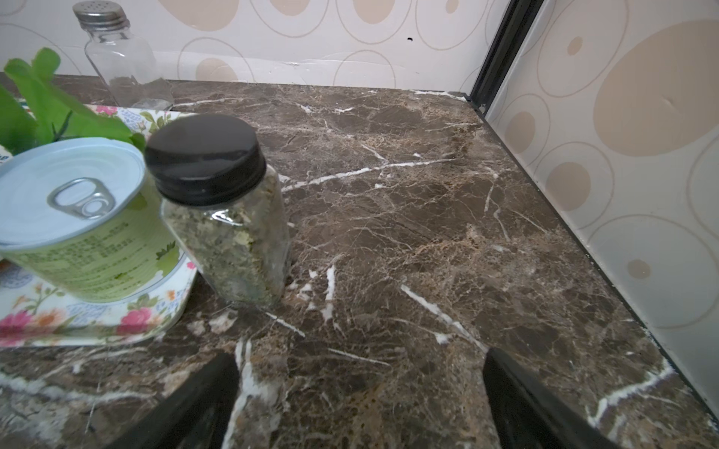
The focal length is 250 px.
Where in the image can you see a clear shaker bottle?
(116, 58)

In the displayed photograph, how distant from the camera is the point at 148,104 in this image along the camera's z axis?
0.263 meters

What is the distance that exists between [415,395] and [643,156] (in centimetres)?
30.4

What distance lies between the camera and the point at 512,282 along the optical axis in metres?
0.203

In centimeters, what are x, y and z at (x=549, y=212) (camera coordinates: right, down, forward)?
(19.6, -1.0, 25.7)

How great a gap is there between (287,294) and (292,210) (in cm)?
7.3

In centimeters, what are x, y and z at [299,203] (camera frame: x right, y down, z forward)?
(-5.3, -1.6, 22.6)

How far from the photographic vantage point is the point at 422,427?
14.0 centimetres

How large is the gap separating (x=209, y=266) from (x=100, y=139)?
10.1 centimetres

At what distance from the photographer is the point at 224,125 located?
4.21 inches

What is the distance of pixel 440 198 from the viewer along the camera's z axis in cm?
25.1

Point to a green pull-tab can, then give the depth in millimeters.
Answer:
[78, 217], 121 millimeters

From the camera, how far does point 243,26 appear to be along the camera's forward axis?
337mm

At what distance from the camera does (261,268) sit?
0.133 metres

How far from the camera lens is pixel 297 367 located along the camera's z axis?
150mm

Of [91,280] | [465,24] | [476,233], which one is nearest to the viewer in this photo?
[91,280]

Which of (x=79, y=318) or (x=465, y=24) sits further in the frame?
(x=465, y=24)

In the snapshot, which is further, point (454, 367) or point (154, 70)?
point (154, 70)

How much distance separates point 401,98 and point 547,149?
211 mm

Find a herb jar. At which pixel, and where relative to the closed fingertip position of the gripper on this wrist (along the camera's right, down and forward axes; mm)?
(225, 233), offset (-59, -46, 15)
